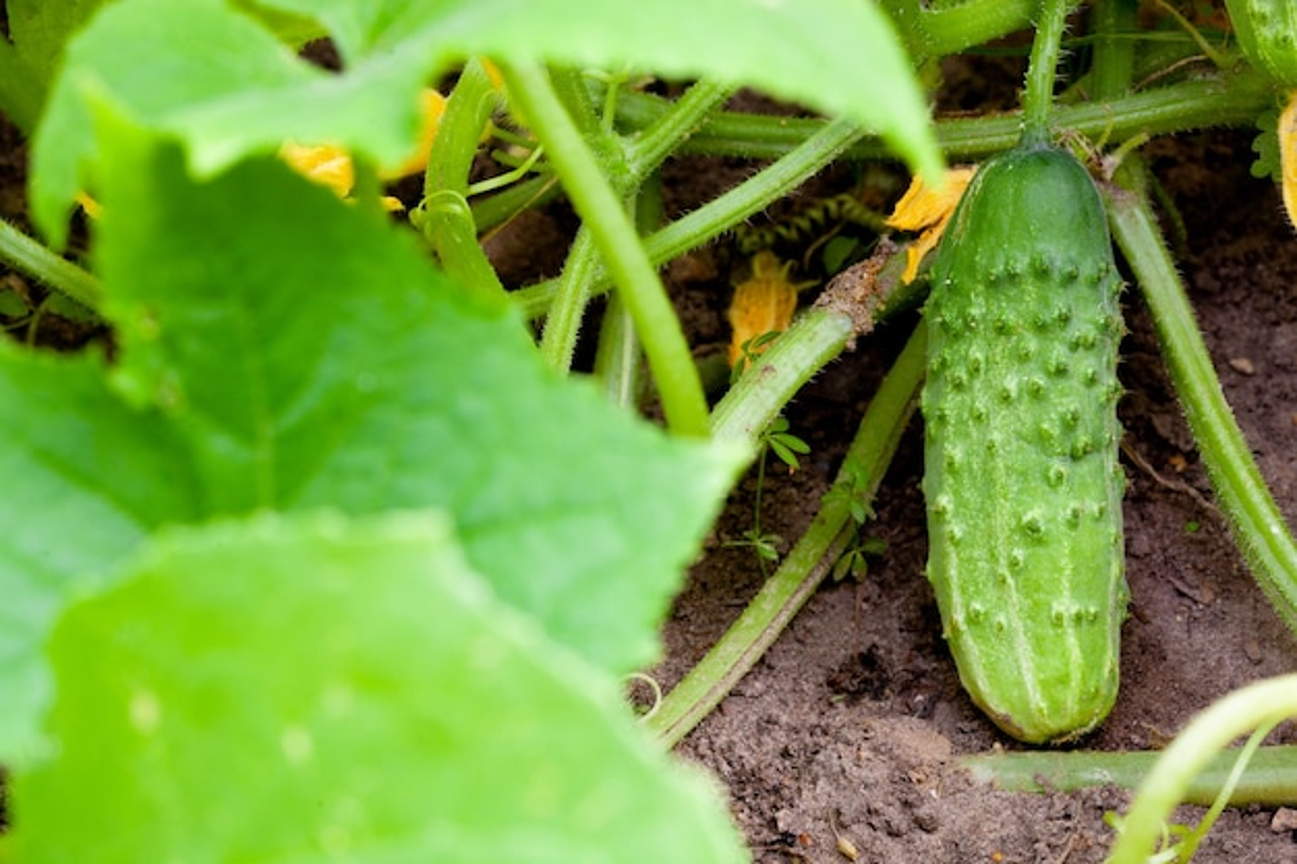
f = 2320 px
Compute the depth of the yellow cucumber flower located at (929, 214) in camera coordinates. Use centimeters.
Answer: 45 cm
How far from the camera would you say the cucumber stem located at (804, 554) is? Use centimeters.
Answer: 45 cm
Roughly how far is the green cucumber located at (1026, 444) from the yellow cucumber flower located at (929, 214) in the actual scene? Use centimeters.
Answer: 5 cm
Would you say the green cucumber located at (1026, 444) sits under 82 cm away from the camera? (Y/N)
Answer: Y
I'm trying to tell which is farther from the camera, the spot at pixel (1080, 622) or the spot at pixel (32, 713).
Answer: the spot at pixel (1080, 622)
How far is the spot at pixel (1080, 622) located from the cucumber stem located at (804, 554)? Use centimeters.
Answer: 6 cm
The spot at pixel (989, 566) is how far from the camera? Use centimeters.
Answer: 42 cm
